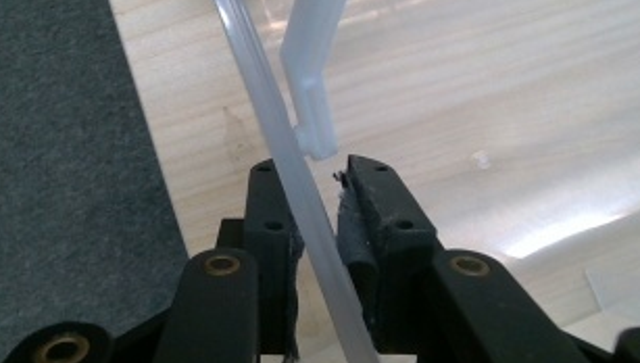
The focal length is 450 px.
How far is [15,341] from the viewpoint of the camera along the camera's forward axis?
0.719 metres

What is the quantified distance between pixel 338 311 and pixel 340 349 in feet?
0.299

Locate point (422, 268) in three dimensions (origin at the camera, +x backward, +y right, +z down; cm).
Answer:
(-8.1, 1.7, 1.5)

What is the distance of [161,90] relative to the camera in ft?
0.559

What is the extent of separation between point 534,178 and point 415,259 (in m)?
0.122

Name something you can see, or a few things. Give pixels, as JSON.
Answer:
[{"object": "thin clear wall", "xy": [274, 132]}]

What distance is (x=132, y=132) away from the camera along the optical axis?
76.6 centimetres

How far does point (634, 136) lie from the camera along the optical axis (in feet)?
0.616

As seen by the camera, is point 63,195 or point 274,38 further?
point 63,195

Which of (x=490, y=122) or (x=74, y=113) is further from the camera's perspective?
(x=74, y=113)

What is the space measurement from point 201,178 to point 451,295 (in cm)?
11.9

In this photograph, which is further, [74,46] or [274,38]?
[74,46]

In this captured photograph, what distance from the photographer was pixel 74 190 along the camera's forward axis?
0.747 meters

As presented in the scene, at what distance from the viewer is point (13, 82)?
2.460 feet

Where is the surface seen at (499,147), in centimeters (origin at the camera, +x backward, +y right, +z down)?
(-18.1, 6.9, -1.3)

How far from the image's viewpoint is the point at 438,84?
18.1 centimetres

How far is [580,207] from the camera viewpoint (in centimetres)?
18.3

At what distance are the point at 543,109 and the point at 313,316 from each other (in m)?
0.120
